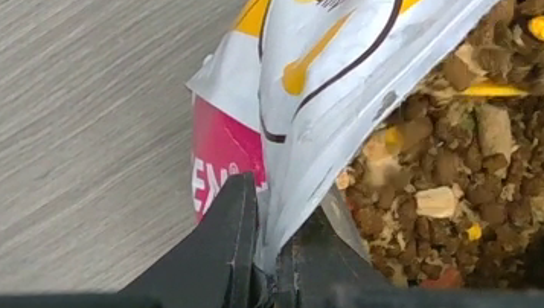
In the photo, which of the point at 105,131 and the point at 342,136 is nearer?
the point at 342,136

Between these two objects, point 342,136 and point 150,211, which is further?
point 150,211

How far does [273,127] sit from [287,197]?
16mm

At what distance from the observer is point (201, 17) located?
1.284ft

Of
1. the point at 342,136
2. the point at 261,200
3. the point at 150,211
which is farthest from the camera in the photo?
the point at 150,211

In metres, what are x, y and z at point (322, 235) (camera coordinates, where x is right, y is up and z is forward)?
(0.008, -0.013, 0.105)

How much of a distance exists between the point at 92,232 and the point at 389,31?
31.5 centimetres

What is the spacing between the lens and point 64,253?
39.1 cm

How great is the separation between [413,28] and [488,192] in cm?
15.9

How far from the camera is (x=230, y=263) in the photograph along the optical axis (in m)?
0.095

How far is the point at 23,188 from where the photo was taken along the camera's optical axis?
39.2 centimetres

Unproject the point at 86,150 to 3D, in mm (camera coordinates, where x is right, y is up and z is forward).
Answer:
(-110, 3, 392)

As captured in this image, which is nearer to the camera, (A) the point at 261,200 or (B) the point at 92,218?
(A) the point at 261,200

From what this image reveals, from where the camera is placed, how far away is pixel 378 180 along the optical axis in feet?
0.813

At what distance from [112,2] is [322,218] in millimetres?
317

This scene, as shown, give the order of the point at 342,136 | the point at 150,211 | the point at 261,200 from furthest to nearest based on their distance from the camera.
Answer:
1. the point at 150,211
2. the point at 261,200
3. the point at 342,136

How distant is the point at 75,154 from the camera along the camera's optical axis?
1.286 ft

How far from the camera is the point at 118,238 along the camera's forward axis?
39.0 cm

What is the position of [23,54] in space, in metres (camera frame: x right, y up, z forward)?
(-0.150, 0.060, 0.394)

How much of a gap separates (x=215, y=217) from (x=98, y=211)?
0.291 metres

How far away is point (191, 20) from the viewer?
15.44 inches

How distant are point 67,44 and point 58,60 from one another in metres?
0.011

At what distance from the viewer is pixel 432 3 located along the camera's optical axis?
0.351 feet
